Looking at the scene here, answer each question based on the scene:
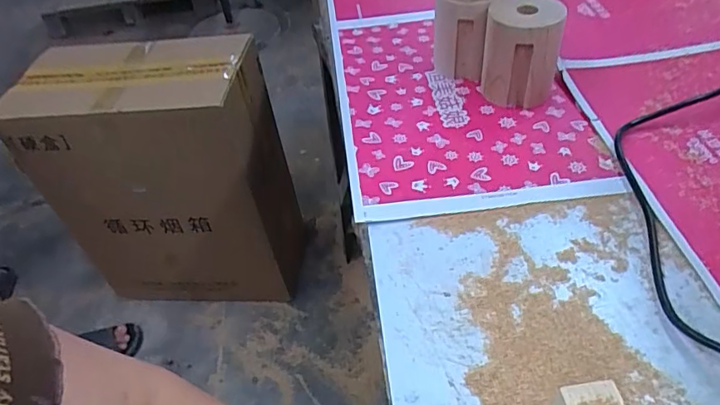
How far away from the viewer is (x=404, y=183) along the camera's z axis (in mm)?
527

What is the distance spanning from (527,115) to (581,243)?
0.643 feet

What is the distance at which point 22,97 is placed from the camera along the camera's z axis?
0.997 metres

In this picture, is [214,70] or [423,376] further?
[214,70]

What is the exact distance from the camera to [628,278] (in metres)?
0.434

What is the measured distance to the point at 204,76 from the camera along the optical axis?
0.962 metres

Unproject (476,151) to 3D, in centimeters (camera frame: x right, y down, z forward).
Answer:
(12.4, -5.4, 56.0)

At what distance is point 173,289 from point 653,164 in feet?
3.549

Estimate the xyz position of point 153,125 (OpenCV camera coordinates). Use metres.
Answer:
(-0.365, -0.135, 0.924)

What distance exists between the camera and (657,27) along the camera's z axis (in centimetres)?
72.0

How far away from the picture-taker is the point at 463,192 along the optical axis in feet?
1.686

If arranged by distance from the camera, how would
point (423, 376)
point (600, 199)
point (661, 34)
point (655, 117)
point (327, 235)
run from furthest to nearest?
point (327, 235), point (661, 34), point (655, 117), point (600, 199), point (423, 376)

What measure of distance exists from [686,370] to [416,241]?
0.223 meters

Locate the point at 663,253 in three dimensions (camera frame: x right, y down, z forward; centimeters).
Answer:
(25.7, 4.3, 44.8)

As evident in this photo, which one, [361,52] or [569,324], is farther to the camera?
[361,52]

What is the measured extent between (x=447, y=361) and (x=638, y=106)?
396mm

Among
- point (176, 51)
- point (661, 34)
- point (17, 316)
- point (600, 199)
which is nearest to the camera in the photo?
point (17, 316)

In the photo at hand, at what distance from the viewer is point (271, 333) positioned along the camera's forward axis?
1.238m

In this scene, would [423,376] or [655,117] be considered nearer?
[423,376]

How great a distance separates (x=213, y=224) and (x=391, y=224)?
701mm

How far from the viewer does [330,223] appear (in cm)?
144.4

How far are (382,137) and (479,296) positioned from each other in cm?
22.2

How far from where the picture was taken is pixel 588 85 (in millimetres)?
635
